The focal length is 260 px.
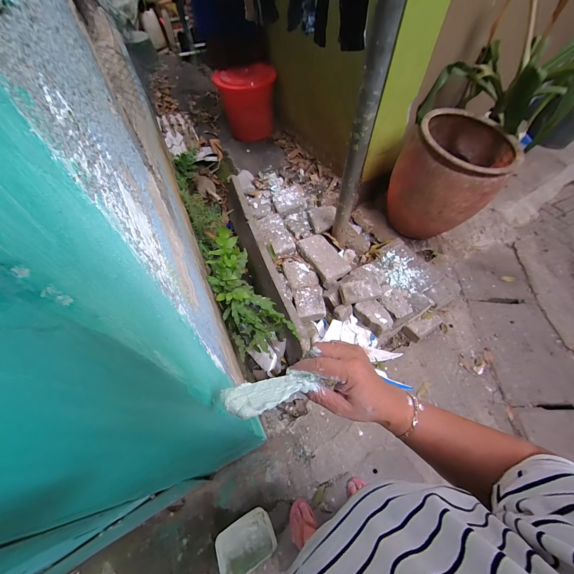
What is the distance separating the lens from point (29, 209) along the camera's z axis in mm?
83

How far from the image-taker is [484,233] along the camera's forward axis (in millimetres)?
2171

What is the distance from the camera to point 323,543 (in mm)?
270

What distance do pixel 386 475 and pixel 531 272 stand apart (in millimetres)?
1981

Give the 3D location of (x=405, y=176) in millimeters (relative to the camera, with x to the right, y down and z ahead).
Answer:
(751, -699, 1639)

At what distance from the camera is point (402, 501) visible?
25.5 centimetres

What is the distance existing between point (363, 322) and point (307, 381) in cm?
118.2

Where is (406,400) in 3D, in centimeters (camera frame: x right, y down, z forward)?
(15.1, 14.4, 32.8)

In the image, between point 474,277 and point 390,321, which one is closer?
point 390,321

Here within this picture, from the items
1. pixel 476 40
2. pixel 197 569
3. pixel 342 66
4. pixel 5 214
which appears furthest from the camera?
pixel 476 40

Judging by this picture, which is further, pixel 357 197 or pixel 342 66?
pixel 357 197

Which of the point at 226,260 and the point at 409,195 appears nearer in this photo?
the point at 226,260

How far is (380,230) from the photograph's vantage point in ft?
6.59

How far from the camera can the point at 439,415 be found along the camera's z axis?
0.33 meters

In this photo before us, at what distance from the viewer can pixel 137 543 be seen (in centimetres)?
104.6

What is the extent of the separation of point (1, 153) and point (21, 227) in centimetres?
2.8

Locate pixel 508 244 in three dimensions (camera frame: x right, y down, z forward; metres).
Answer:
(1.820, -0.350, 2.133)

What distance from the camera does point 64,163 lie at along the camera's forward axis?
0.13 m

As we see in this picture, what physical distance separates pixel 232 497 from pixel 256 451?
0.19m

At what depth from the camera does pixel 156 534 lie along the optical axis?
1062 millimetres

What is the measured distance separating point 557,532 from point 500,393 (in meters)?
1.63

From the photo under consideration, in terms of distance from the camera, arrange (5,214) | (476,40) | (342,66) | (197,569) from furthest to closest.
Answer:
(476,40)
(342,66)
(197,569)
(5,214)

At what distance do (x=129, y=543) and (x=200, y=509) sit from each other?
0.29m
